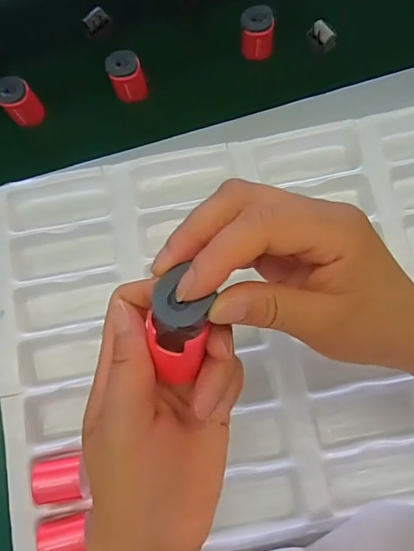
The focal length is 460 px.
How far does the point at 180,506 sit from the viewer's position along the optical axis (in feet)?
0.71

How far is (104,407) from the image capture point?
211 mm

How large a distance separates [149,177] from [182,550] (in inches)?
11.37

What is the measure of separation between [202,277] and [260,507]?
0.26 m

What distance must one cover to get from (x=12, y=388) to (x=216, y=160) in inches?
10.01

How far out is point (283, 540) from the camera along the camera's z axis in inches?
13.52

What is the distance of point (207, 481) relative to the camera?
236 mm

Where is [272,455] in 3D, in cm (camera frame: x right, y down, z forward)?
(5.2, 14.2, 36.3)

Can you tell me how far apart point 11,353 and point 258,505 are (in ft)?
0.76

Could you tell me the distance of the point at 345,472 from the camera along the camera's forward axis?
13.78 inches

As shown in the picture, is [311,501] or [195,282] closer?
[195,282]

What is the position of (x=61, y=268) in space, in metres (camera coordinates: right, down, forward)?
(-0.130, -0.007, 0.412)

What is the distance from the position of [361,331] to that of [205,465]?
0.344 ft

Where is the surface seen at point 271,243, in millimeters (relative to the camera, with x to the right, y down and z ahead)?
(26, -13, 183)

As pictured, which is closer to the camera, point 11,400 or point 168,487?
point 168,487

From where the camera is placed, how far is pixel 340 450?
0.36m

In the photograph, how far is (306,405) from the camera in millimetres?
355

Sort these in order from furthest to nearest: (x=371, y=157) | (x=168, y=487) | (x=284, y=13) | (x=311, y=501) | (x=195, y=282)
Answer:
(x=284, y=13), (x=371, y=157), (x=311, y=501), (x=168, y=487), (x=195, y=282)

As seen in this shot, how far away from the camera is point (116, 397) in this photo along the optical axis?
0.683ft

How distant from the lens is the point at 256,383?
1.394 ft

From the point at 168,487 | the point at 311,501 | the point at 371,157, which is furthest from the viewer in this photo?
the point at 371,157

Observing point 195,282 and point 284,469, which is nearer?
point 195,282

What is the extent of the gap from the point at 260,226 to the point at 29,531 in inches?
12.02
